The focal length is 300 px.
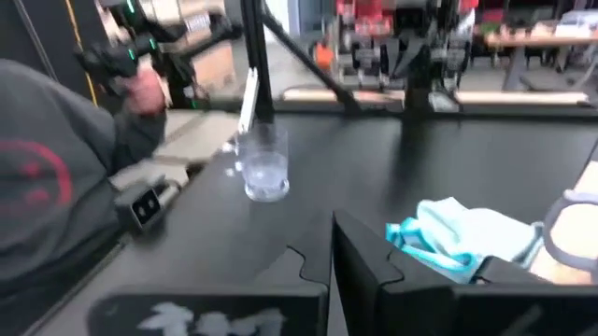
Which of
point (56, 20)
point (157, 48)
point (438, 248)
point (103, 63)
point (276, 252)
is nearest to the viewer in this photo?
point (438, 248)

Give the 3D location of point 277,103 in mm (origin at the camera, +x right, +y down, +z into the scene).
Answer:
(-54, -155, 717)

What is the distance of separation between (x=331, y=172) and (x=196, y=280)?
0.836ft

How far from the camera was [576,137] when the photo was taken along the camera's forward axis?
0.50 meters

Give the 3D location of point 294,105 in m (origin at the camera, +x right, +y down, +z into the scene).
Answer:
(-0.012, -0.146, 0.698)

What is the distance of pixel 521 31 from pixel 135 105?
2091 millimetres

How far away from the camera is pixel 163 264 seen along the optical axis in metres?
0.34

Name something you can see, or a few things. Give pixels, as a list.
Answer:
- grey sleeve (47,188)

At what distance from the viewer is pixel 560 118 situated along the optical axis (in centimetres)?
57.1

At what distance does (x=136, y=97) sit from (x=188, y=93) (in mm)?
138

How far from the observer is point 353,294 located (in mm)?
76

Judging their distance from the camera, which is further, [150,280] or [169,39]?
[169,39]

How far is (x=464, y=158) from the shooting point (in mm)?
480

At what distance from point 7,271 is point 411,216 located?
0.62 meters

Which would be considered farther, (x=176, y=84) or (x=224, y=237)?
(x=176, y=84)

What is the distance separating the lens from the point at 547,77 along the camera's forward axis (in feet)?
9.41

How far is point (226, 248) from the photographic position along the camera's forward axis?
352 mm

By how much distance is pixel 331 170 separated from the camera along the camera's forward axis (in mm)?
486
